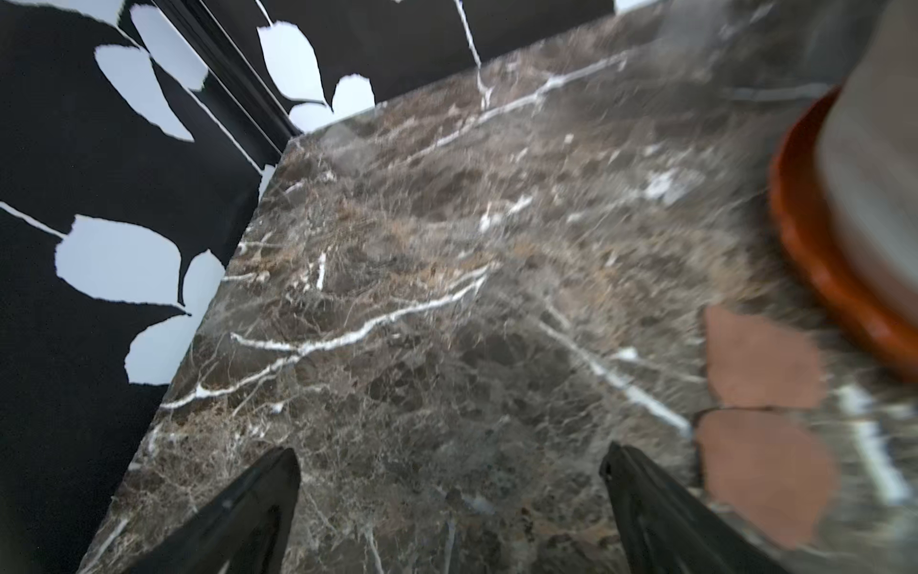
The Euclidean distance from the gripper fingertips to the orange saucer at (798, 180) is 20.7 cm.
